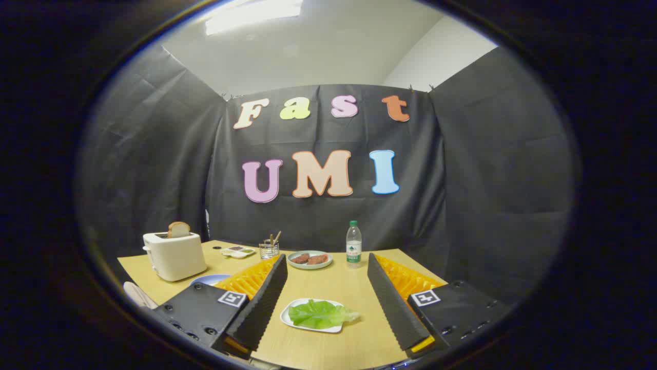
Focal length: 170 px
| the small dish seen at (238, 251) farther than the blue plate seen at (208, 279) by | 0.387 meters |
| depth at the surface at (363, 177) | 1.054 meters |
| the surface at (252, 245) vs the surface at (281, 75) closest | The surface at (252, 245) |
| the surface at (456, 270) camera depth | 0.727 meters |
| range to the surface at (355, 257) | 0.648 meters |
